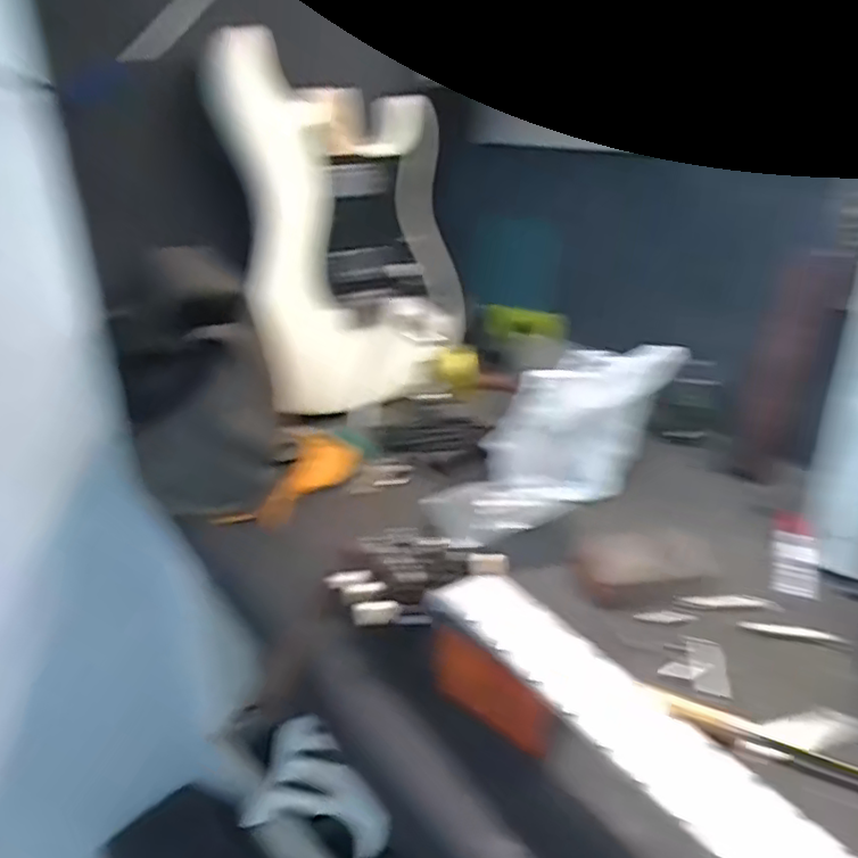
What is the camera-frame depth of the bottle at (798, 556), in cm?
64.2
